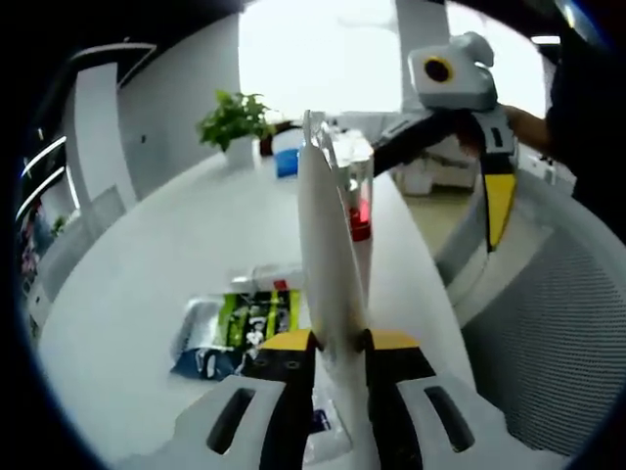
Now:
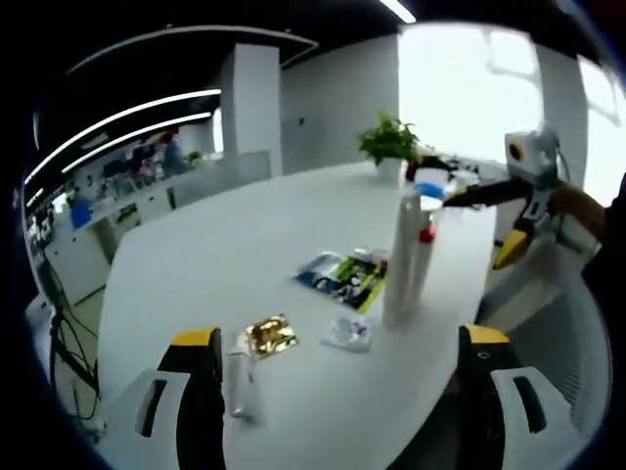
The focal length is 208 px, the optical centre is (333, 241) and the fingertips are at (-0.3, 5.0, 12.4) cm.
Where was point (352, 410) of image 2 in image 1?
out of view
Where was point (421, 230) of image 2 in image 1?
[349, 208]
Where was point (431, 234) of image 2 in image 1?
[364, 214]
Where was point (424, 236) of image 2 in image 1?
[356, 216]
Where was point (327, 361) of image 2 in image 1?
out of view
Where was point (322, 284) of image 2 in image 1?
[212, 366]
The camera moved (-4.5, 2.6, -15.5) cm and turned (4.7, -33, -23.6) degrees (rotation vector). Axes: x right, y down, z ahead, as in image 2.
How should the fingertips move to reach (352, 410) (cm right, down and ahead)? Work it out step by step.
Match in image 1: out of view, so can't triangulate
Depth ≈ 16.9 cm
Right of the camera ≈ 2.1 cm
Down from the camera ≈ 18.3 cm
Offset = (right, down, depth) − fingertips = (2.1, 18.3, 16.9) − (-0.3, 5.0, 12.4) = (2.4, 13.3, 4.5) cm
Between the fingers? no
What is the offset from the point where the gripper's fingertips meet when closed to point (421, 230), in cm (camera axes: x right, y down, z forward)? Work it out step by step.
Match in image 1: (349, 208)
Lens distortion: too large to triangulate
Depth ≈ 24.2 cm
Right of the camera ≈ 10.9 cm
Down from the camera ≈ -1.3 cm
Offset = (right, down, depth) − fingertips = (10.9, -1.3, 24.2) − (-0.3, 5.0, 12.4) = (11.2, -6.3, 11.8) cm
Between the fingers? no
